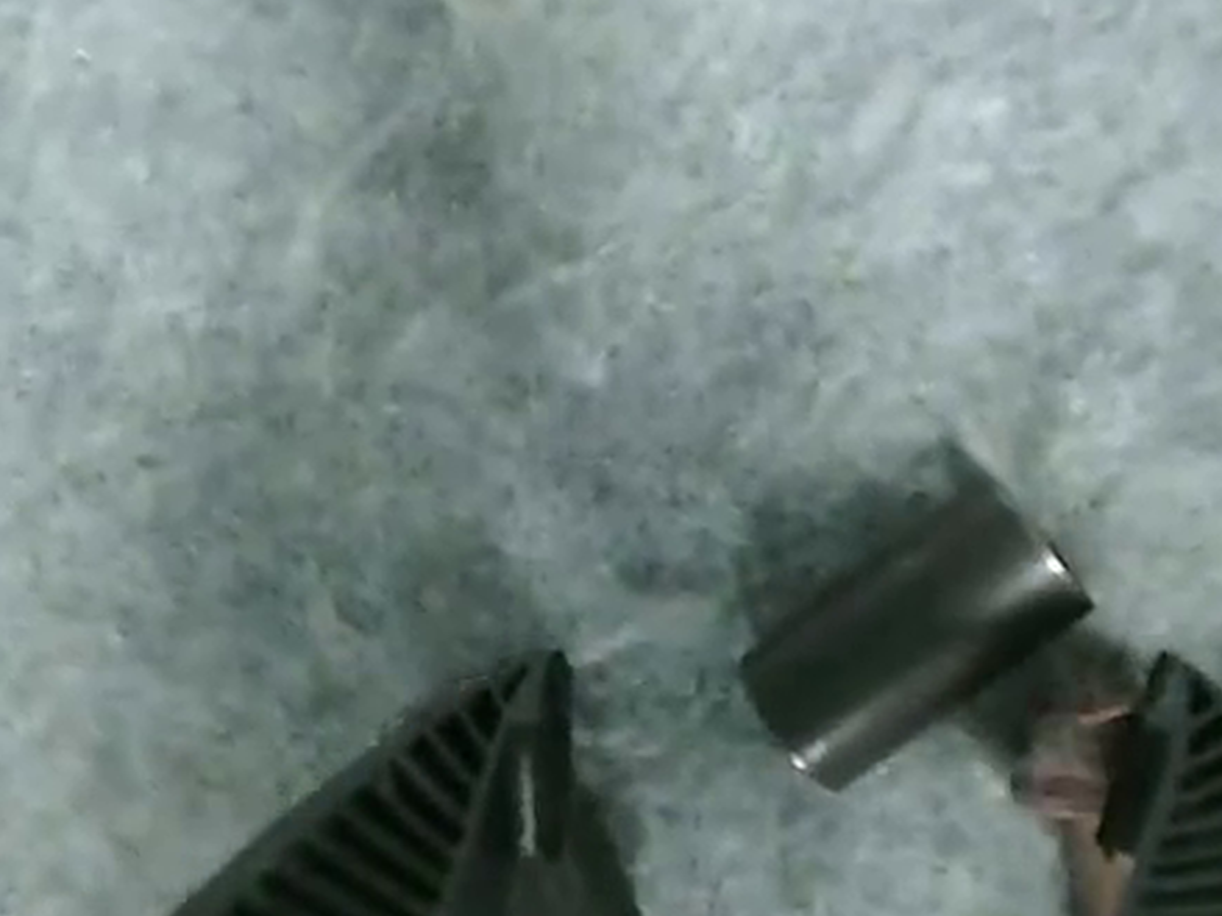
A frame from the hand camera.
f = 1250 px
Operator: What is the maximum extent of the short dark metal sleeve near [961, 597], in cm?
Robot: 3.3 centimetres.
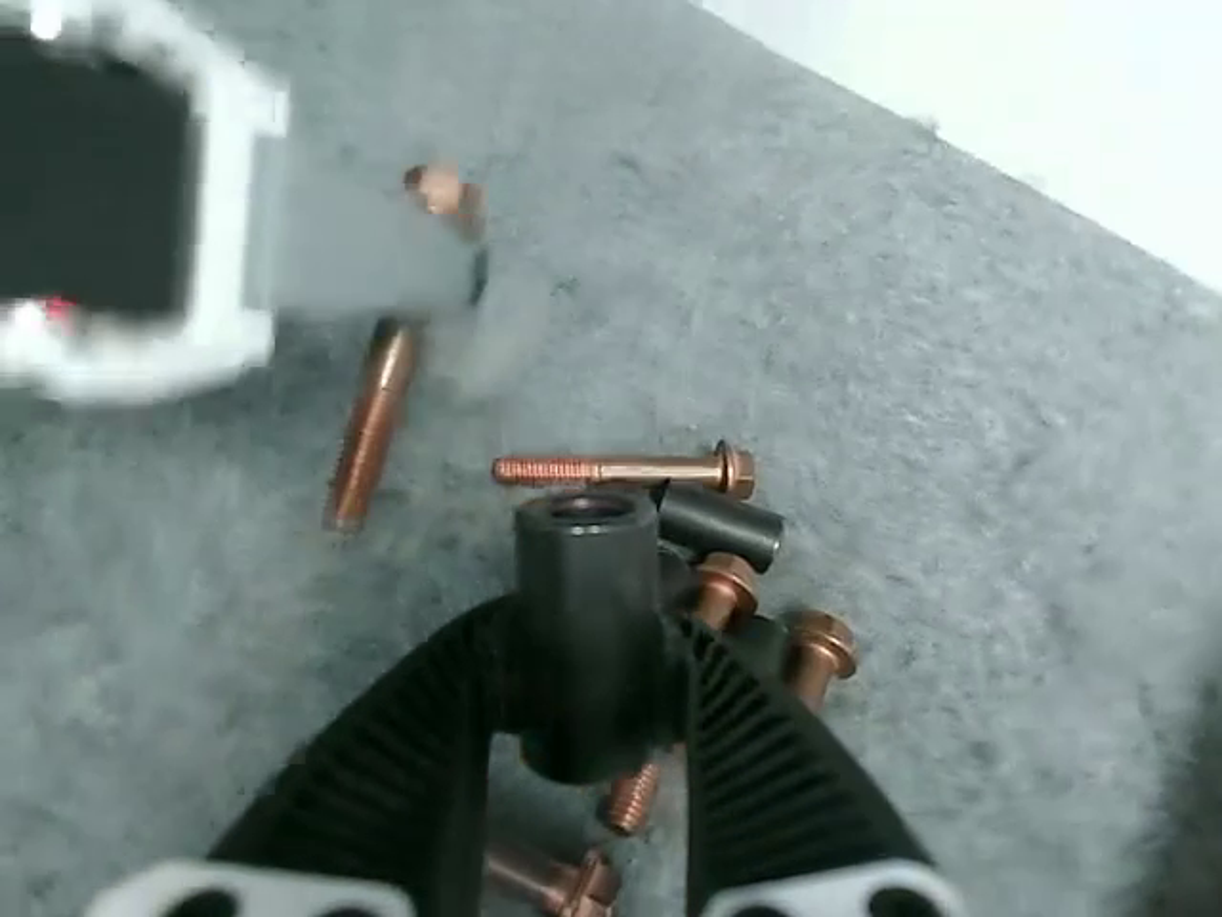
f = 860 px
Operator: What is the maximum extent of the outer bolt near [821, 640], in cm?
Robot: 2.4 centimetres.
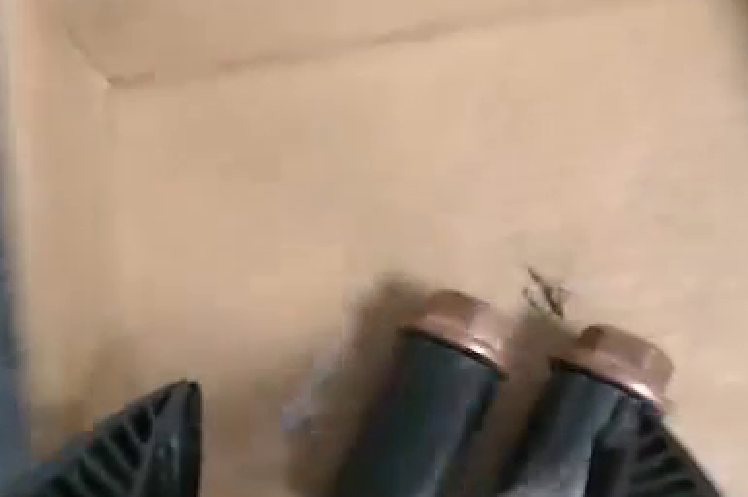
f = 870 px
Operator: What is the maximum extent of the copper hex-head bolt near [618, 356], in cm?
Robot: 1.6 centimetres.
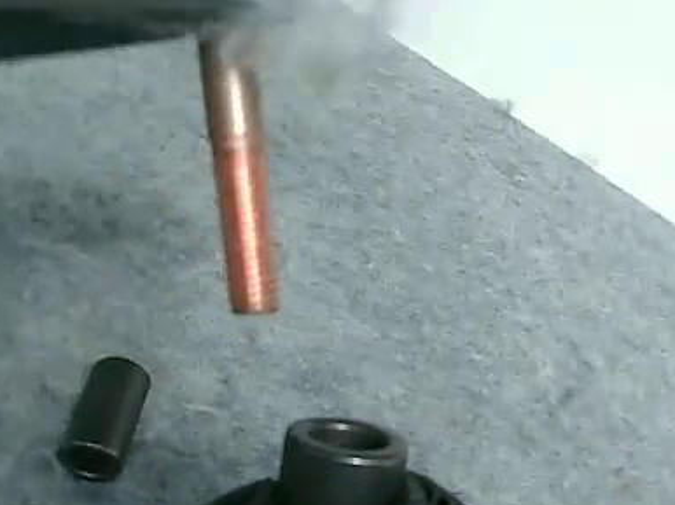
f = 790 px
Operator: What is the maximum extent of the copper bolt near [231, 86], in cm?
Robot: 3.8 centimetres.
